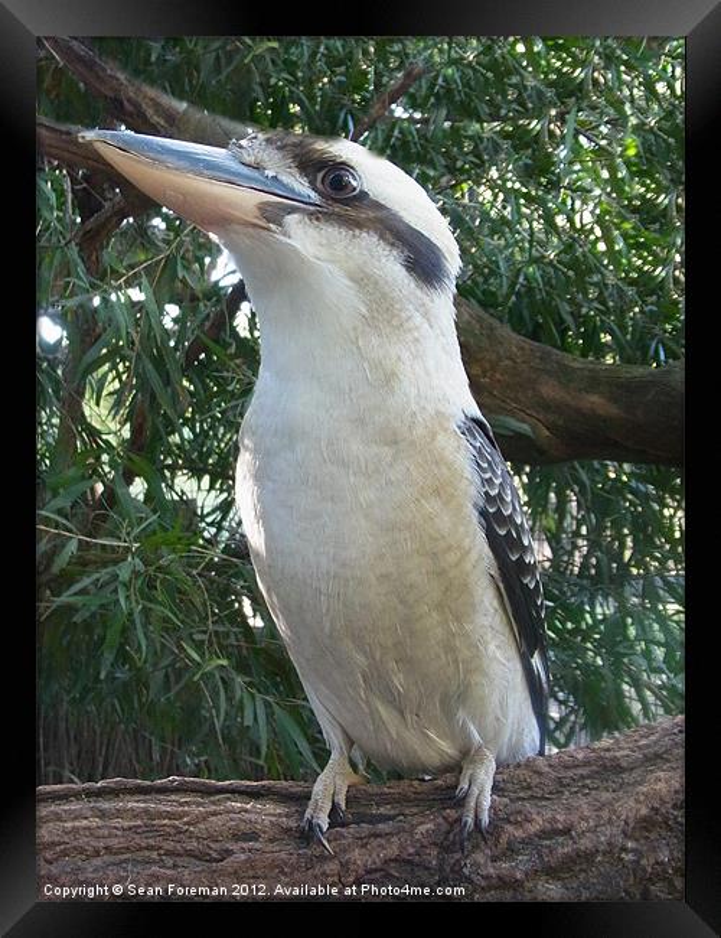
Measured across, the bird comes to 8.9cm.
